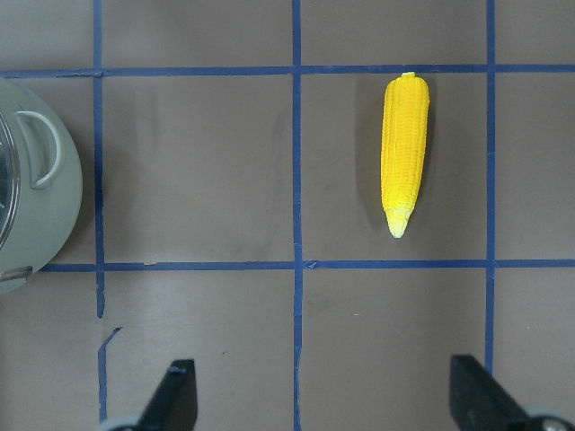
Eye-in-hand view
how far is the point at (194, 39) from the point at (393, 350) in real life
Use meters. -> I get 0.453m.
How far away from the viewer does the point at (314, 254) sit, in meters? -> The point at (314, 254) sits about 0.516m away.
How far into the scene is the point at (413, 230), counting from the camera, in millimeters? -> 514mm or so.
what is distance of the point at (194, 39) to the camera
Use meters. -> Its depth is about 0.504m.
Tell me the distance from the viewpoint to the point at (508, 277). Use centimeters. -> That's 51.7cm.
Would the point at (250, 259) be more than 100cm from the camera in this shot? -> No
